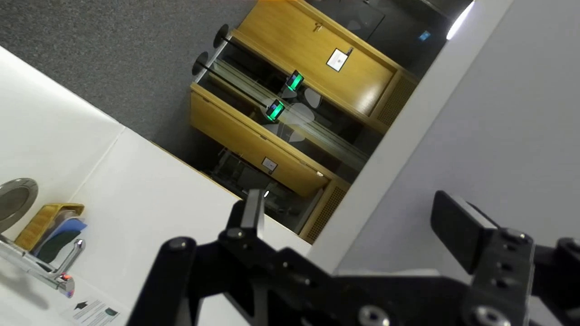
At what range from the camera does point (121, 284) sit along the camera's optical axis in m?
1.222

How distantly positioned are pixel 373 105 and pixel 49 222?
445.6 centimetres

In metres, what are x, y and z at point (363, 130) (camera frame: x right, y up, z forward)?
(1.247, 0.517, 4.942)

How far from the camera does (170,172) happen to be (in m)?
1.294

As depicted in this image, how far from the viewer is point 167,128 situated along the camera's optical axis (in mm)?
4640

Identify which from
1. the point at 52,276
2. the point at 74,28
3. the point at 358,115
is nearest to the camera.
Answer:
the point at 52,276

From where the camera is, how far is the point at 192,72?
427.3 centimetres

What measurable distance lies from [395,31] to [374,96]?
1.174 meters

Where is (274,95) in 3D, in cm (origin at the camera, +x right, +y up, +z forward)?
(-16.3, 104.0, 482.6)

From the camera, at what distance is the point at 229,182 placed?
6726 mm

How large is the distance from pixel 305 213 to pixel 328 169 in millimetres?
806

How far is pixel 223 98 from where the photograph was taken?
5.019 metres

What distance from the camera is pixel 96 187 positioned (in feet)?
4.131

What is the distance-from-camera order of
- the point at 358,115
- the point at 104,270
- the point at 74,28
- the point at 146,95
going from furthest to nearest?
1. the point at 358,115
2. the point at 146,95
3. the point at 74,28
4. the point at 104,270

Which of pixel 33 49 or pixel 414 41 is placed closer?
pixel 33 49

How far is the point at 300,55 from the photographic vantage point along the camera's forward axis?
480.5 cm

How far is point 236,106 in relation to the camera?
5047 mm

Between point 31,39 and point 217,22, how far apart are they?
2.626 m

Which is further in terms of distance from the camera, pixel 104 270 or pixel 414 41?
pixel 414 41

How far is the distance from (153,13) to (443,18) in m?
4.431

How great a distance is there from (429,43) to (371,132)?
5.726 feet

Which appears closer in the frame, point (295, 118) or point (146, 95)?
point (146, 95)

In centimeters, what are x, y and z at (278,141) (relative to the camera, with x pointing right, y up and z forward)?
(-10.6, 32.8, 481.5)
